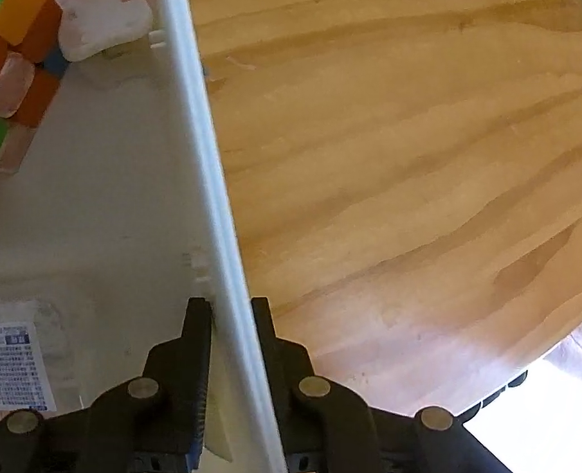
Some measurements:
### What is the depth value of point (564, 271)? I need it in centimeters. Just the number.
19.5

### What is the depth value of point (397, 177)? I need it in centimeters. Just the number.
16.0

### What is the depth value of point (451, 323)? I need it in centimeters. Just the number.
17.4

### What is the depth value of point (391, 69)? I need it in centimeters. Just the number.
15.7

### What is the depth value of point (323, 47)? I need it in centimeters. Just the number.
14.8

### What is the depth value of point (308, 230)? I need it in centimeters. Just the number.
15.2

